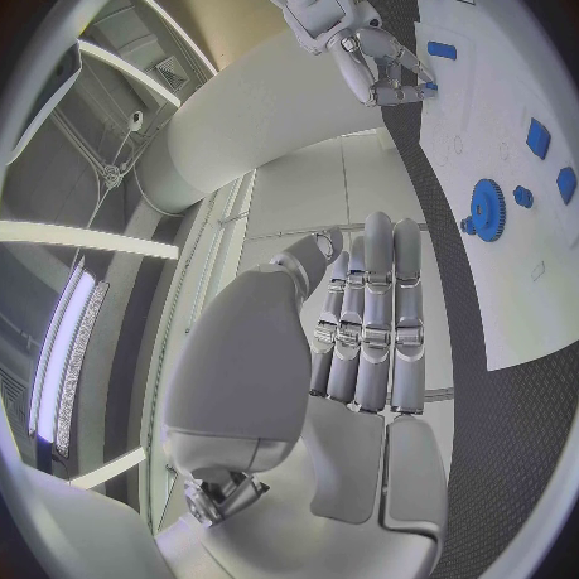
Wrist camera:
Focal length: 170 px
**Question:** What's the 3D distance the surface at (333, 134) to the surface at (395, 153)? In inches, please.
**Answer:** Around 20.1 in, point to point.

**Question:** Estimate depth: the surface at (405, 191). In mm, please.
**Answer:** Approximately 878 mm.

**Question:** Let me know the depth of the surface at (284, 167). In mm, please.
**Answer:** That's 1351 mm.

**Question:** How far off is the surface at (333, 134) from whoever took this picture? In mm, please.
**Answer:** The camera is 880 mm from the surface at (333, 134).

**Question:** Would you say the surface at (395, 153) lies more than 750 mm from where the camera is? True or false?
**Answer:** true

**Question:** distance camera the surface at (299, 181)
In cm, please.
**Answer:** Depth: 123.2 cm.

